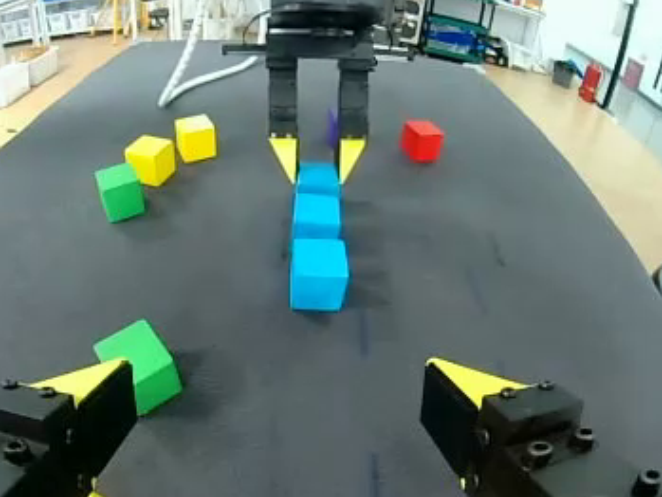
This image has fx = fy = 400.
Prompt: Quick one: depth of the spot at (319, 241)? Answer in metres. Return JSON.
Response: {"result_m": 0.235}

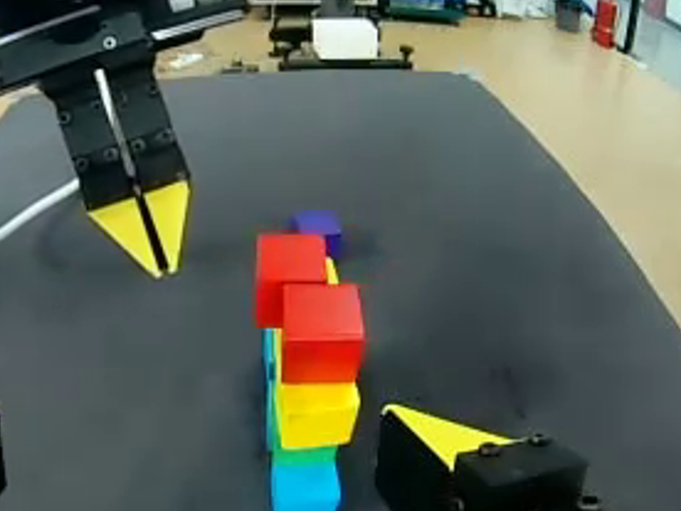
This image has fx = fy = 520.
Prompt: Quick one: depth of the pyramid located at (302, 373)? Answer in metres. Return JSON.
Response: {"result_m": 0.202}

